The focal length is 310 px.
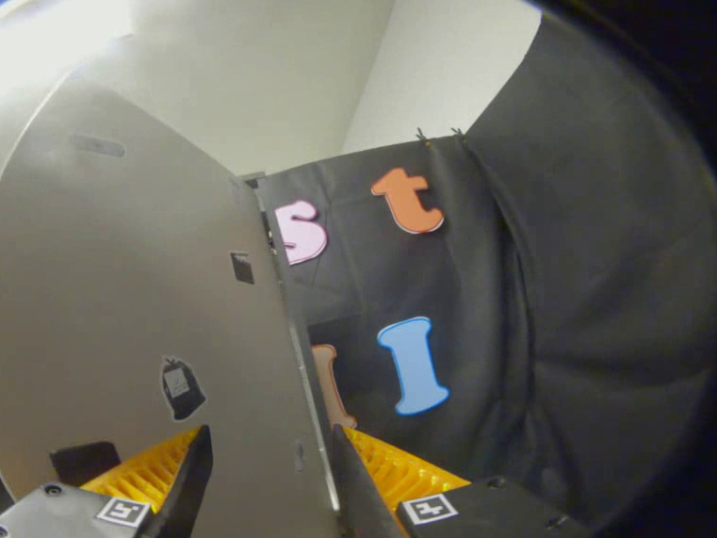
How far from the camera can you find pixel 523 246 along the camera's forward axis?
0.845m

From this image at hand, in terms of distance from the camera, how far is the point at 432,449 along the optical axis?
753 mm

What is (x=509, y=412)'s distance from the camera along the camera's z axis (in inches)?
30.25

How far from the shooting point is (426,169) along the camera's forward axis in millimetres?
971

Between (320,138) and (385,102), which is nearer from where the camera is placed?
(385,102)

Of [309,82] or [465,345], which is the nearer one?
[465,345]

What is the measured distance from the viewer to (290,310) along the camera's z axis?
40.2 centimetres

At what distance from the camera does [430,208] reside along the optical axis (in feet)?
3.053

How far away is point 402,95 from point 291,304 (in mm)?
1459

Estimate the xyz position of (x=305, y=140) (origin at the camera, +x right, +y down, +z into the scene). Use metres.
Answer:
(-0.327, -1.093, 2.084)

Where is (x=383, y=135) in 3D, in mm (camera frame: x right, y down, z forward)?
(189, -877, 1627)

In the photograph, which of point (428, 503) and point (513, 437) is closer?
point (428, 503)

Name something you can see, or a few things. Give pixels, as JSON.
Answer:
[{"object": "pale ceiling", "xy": [272, 58]}, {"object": "black cloth wall", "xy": [564, 332]}, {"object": "shoe cabinet door", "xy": [122, 332]}]

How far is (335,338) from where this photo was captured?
84.1 centimetres

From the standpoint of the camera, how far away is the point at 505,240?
2.880 ft

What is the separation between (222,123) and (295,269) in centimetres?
144.9

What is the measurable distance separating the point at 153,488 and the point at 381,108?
1.908 metres

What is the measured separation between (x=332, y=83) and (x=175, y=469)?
207.6cm
